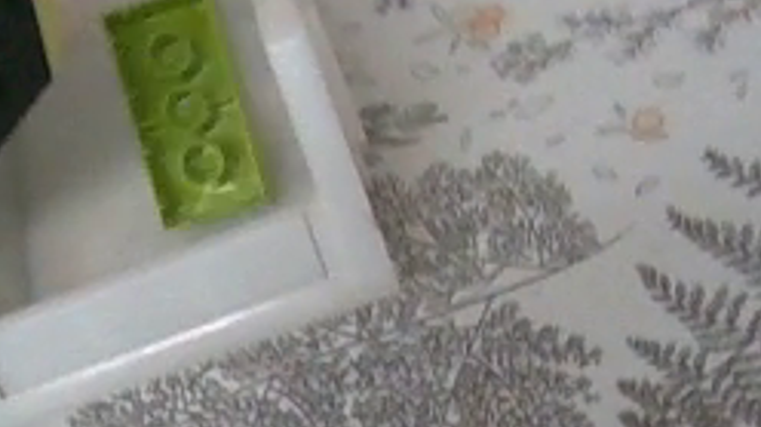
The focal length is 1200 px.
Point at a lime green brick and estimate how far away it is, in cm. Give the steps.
Pixel: (173, 62)
Endpoints: (136, 122), (242, 90)
Apparent size = √((242 − 136)² + (122 − 90)²) = 111 px
Physical size ≈ 3.3 cm
Distance from the camera = focal length × physical size / apparent size = 1200 × 3.3 / 111 = 35.7 cm
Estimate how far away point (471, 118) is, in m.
0.345
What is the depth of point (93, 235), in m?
0.373
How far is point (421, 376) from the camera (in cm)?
30.9
